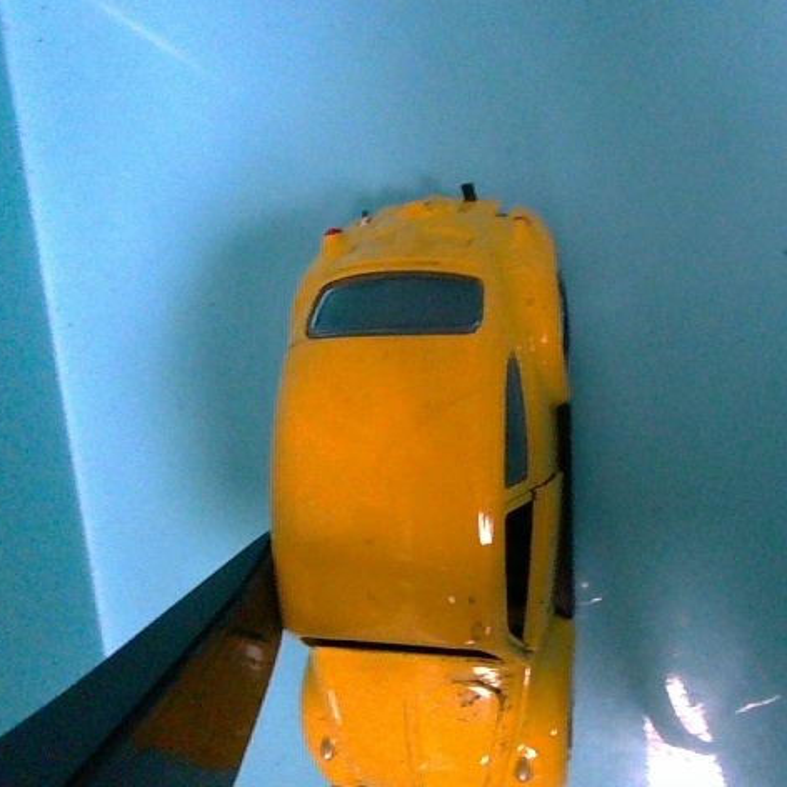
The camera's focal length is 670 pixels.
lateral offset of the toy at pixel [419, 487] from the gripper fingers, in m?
left: 0.018 m
